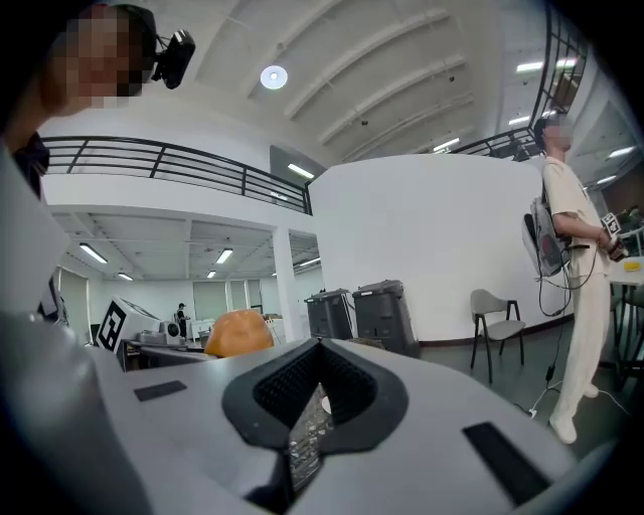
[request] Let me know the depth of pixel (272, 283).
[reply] about 6.259 metres
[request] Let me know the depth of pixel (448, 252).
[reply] about 1.736 metres
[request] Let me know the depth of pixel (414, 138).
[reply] about 4.476 metres
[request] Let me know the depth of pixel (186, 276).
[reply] about 4.663 metres
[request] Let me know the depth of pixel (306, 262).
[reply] about 6.300 metres
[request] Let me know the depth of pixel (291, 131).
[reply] about 3.919 metres
